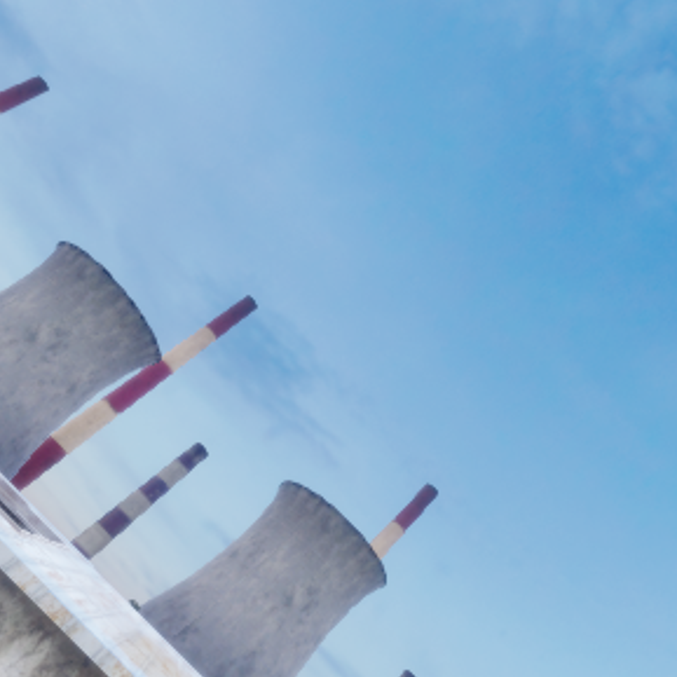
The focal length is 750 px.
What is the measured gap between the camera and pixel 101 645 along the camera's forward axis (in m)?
8.87

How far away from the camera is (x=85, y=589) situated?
12.2 m

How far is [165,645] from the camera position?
15.7m

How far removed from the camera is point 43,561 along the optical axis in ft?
35.3

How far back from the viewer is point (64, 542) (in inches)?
635

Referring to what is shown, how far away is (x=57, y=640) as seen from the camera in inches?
361

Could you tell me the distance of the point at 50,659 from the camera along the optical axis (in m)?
9.07
